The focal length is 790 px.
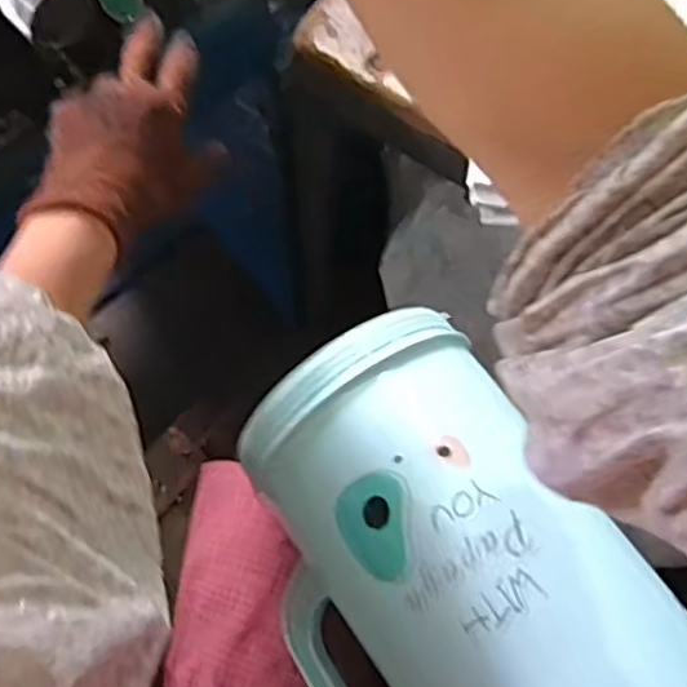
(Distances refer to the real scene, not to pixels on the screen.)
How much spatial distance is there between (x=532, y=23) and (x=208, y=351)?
1138 mm

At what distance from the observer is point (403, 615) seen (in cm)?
38.4

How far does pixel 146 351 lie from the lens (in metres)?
1.251

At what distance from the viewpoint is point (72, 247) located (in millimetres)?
388

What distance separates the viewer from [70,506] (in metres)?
0.318

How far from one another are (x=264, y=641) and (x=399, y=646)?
0.362 ft

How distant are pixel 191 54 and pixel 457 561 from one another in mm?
335

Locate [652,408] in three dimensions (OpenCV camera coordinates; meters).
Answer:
(0.073, 0.016, 0.189)

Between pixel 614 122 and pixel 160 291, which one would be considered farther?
pixel 160 291

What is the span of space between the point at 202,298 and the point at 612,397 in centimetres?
113.7

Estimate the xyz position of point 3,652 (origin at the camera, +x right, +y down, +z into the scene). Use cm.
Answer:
(-10.7, 9.7, 24.3)

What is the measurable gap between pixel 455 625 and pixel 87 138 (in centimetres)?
31.4

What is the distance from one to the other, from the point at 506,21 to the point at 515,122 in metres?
0.026

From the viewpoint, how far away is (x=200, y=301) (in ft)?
4.230

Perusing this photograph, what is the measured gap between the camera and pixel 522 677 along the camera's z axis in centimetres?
35.6

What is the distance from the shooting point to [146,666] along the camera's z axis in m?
0.315

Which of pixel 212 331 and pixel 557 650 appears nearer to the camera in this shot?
pixel 557 650

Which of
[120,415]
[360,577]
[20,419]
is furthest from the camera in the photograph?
[360,577]

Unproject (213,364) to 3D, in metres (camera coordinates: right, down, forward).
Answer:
(-0.217, 0.036, 1.317)

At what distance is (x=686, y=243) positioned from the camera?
19.1cm

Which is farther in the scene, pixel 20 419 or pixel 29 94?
pixel 29 94

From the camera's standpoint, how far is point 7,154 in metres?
0.544

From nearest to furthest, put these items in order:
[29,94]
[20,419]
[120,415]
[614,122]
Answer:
[614,122]
[20,419]
[120,415]
[29,94]
